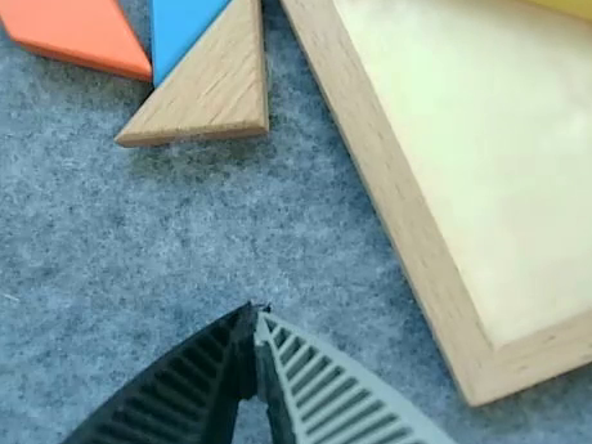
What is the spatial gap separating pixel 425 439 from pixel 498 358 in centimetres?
4.0

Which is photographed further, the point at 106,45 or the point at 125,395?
the point at 106,45

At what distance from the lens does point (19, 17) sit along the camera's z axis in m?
0.133

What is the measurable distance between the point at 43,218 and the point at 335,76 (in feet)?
0.251

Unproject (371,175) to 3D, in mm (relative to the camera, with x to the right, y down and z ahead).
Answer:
(16, -10, 124)

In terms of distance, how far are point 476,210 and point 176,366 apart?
2.80 inches

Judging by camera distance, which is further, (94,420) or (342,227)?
(342,227)

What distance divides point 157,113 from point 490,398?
93 mm

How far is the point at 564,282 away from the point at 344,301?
0.047m

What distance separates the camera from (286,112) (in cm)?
13.5

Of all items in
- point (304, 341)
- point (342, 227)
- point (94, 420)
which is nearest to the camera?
point (94, 420)

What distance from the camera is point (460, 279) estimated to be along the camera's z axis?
0.394 feet

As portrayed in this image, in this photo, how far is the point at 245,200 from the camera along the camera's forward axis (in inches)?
5.29

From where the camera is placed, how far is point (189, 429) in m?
0.091

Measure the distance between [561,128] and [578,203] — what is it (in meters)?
0.017

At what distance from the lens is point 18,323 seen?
0.451ft

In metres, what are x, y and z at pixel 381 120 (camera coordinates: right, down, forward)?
(0.018, -0.022, 0.125)

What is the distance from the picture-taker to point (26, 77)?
142 mm

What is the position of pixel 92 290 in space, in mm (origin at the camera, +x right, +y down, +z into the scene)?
(-48, 16, 136)

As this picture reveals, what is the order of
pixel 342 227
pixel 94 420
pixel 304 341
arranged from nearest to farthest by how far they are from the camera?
pixel 94 420 → pixel 304 341 → pixel 342 227

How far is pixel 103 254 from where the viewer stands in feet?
0.449

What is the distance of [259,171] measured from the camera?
0.135 metres
